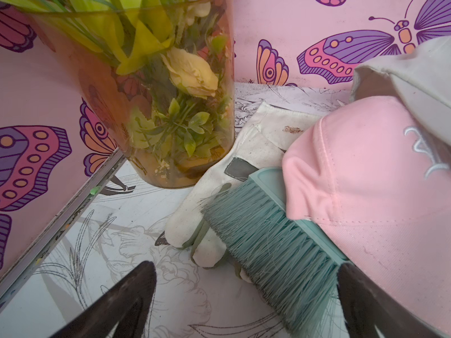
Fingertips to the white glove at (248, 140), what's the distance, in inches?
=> 7.4 in.
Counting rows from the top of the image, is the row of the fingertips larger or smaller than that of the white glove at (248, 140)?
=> Larger.
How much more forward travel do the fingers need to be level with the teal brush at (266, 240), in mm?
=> 57 mm.
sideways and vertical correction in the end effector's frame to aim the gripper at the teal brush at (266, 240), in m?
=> Right by 0.017 m and down by 0.040 m.
